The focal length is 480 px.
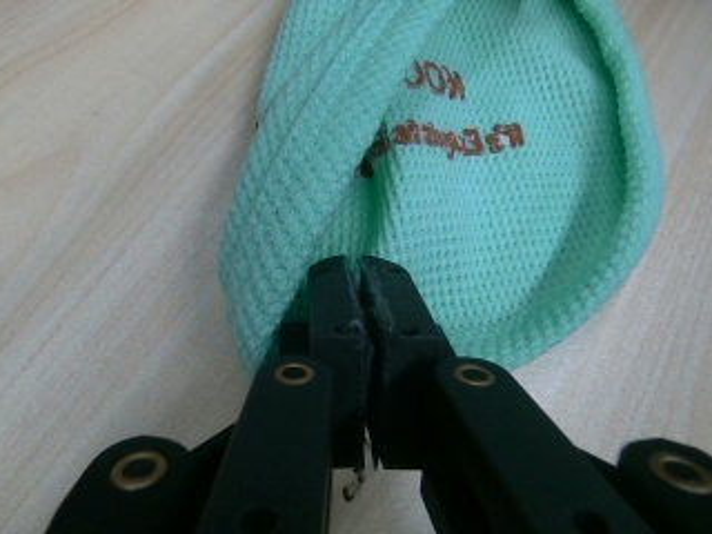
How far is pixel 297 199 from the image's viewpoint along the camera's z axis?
0.093 meters

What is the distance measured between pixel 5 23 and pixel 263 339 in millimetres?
121

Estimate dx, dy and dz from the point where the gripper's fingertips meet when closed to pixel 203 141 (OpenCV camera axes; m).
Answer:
(-0.039, -0.040, 0.009)

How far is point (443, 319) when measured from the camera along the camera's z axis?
10.0cm

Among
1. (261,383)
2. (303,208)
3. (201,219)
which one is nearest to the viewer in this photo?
(261,383)

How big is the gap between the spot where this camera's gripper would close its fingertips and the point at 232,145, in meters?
0.051

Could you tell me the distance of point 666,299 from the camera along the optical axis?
130mm

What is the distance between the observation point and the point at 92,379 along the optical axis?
0.334ft

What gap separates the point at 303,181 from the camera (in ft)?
0.308

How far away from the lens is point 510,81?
0.124 m

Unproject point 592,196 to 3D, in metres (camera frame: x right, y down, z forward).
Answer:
(0.055, -0.016, 0.117)

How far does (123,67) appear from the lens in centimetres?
12.6

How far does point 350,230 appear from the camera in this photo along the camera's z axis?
102mm

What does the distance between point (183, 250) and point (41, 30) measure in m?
0.078

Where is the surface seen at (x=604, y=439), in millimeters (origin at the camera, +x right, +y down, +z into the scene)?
(57, 40, 116)

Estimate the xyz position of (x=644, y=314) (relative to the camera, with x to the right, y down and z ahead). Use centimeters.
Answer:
(7.2, 1.2, 12.7)

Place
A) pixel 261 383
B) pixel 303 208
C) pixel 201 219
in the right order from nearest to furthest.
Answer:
pixel 261 383 → pixel 303 208 → pixel 201 219

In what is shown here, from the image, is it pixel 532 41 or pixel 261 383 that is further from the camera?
pixel 532 41

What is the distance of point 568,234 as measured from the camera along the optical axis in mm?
112

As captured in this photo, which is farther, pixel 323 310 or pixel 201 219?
pixel 201 219

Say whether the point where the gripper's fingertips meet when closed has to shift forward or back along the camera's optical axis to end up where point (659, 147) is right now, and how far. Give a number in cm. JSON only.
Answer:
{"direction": "forward", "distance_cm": 2.9}

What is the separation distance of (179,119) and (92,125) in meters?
0.022

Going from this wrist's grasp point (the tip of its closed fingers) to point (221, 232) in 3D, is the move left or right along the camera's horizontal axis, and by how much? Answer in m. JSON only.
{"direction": "left", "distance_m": 0.032}

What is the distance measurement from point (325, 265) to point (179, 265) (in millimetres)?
40

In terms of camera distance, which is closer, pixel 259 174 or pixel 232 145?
pixel 259 174

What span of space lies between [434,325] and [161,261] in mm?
69

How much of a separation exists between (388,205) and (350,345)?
37 mm
